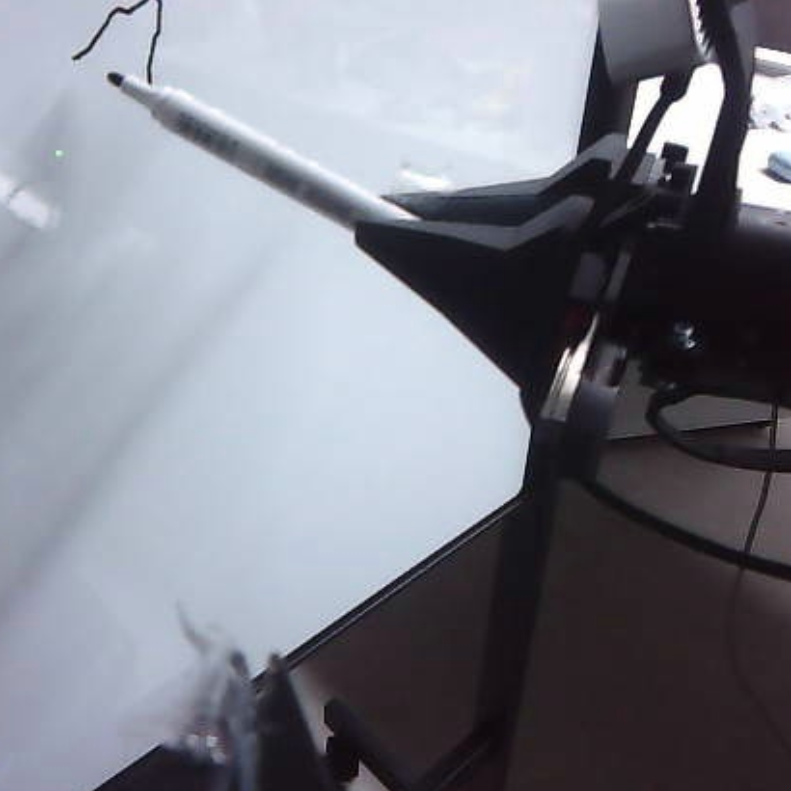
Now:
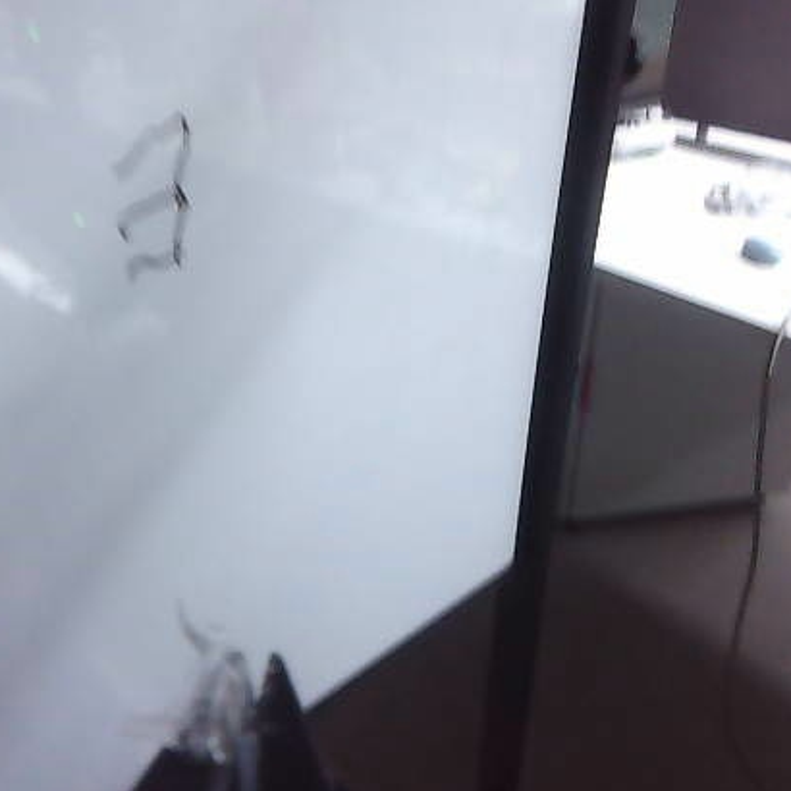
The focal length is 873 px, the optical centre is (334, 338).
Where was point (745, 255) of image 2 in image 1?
[770, 172]
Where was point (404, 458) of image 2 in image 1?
[409, 390]
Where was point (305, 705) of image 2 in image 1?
[306, 642]
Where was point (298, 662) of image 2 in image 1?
[297, 601]
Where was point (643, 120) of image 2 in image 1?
hidden
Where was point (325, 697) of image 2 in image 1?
[322, 639]
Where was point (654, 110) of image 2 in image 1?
hidden
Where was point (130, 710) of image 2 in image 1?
[120, 655]
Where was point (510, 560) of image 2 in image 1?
[518, 492]
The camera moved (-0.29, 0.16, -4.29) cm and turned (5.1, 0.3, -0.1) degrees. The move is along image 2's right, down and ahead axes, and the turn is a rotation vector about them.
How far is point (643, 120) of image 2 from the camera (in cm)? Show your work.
Match in image 1: hidden, so can't triangulate
Depth: about 175.1 cm
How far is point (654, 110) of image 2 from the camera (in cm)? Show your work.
Match in image 1: hidden, so can't triangulate
Depth: about 178.7 cm
